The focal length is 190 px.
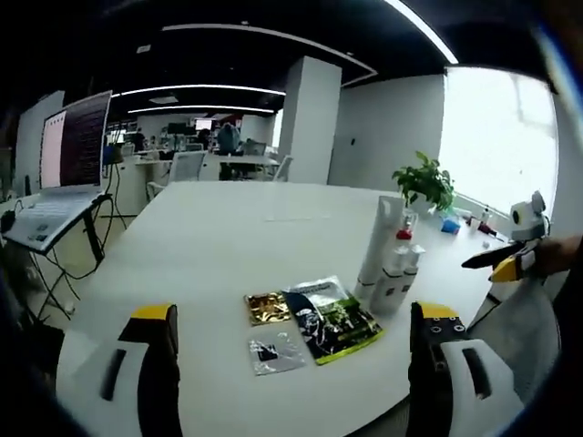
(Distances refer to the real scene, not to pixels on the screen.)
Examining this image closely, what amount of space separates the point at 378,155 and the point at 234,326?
325.3 centimetres

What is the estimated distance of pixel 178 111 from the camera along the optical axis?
4222 millimetres

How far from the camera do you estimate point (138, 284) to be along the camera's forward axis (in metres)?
0.248

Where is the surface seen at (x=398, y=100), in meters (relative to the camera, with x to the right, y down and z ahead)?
(1.646, -1.875, 2.324)

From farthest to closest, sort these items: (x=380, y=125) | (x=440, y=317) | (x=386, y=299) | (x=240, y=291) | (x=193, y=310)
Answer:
(x=380, y=125) > (x=240, y=291) > (x=386, y=299) > (x=193, y=310) > (x=440, y=317)

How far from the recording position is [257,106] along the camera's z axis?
16.516 ft

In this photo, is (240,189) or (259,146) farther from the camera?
(259,146)

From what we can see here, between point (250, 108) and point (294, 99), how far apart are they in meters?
2.945

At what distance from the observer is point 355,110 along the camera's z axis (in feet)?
10.522

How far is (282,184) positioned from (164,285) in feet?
3.170

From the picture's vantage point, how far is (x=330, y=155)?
127.36 inches

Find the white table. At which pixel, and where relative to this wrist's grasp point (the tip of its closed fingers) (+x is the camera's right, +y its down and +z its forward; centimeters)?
(209, 237), offset (-21.4, -0.2, 33.1)

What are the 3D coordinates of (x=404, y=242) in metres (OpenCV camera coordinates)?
(0.187, 0.042, 0.289)

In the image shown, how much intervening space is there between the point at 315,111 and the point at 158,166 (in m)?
2.493

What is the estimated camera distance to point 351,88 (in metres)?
3.230

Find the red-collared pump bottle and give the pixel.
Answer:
[402, 244]

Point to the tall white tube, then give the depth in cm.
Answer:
(377, 238), 27.6 cm

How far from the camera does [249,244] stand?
1.484 ft

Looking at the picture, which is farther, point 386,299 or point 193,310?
point 386,299

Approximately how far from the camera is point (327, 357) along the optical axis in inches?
7.78
